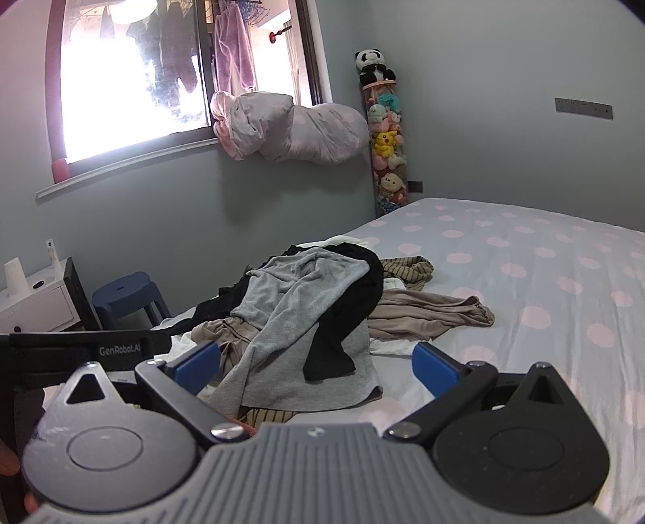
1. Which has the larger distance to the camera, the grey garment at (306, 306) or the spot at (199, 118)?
The spot at (199, 118).
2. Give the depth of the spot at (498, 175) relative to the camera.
1.63 meters.
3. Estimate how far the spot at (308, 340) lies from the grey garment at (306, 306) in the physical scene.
0.06 meters.
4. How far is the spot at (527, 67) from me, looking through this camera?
1.17 meters.
